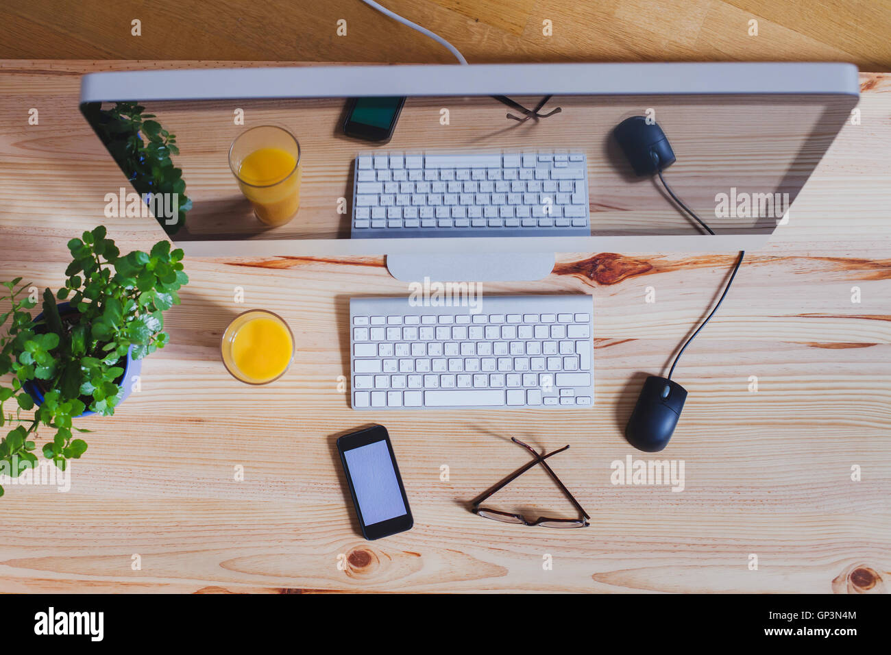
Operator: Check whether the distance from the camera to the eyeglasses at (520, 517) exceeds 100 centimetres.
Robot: No.
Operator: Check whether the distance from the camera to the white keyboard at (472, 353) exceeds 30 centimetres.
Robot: Yes.
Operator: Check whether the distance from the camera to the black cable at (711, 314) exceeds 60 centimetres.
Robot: Yes.
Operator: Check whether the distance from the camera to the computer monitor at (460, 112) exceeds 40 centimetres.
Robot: Yes.
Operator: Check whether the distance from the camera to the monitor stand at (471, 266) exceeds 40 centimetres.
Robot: Yes.
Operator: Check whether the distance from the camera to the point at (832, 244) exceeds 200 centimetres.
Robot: No.
